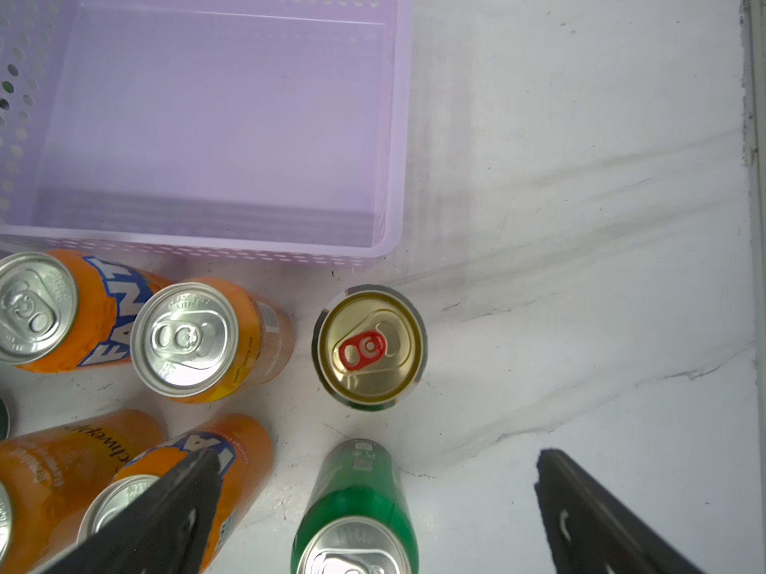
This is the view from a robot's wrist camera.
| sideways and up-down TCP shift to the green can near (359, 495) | 1.1 centimetres left; 8.3 centimetres down |
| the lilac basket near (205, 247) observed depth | 22.3 centimetres |
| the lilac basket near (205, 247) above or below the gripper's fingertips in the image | above |
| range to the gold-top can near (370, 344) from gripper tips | 8.0 centimetres |
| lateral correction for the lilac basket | left |
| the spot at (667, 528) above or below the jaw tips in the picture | below |
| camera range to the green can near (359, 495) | 17.2 centimetres |
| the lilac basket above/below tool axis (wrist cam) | 0.6 centimetres up |
